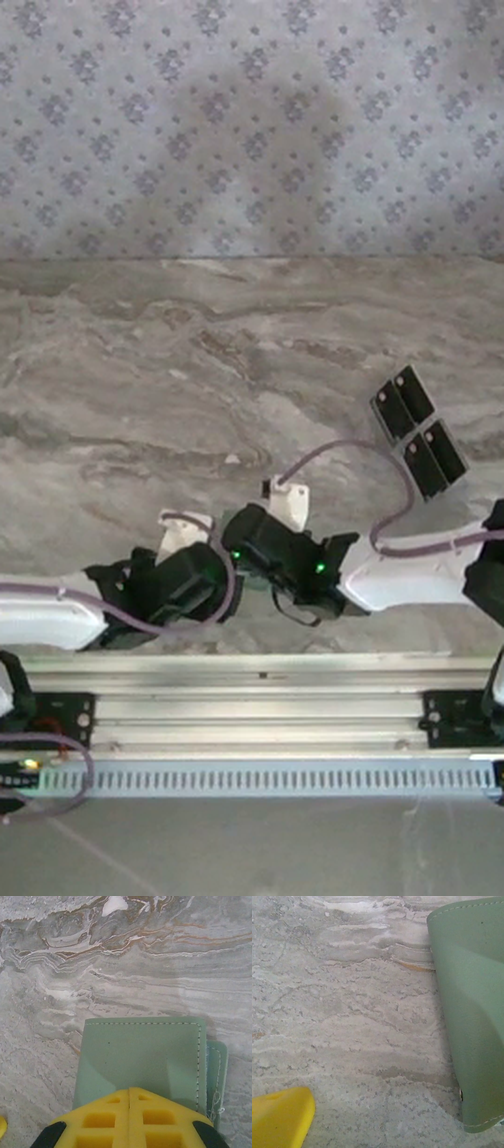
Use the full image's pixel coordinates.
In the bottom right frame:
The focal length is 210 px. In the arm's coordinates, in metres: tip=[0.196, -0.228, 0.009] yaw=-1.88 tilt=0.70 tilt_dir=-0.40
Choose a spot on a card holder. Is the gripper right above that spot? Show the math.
Card holder: pixel (483, 1027)
Spot straight below the gripper: (409, 1099)
Offset right in the picture ≈ 0.032 m
Offset up in the picture ≈ 0.032 m
Picture right, in the arm's axes = (cos(yaw), sin(yaw)) = (cos(-1.88), sin(-1.88)) = (-0.304, -0.953)
Picture up, in the arm's axes = (-sin(yaw), cos(yaw)) = (0.953, -0.304)
Move = offset right * picture right + offset up * picture up = 0.032 * (-0.304, -0.953) + 0.032 * (0.953, -0.304) = (0.021, -0.040) m
Goal = tip + move = (0.196, -0.228) + (0.021, -0.040) = (0.217, -0.268) m
Distance to move = sqrt(0.021^2 + (-0.040)^2) = 0.045 m
Lined up (within 0.02 m)? 0.045 >= 0.02, so no
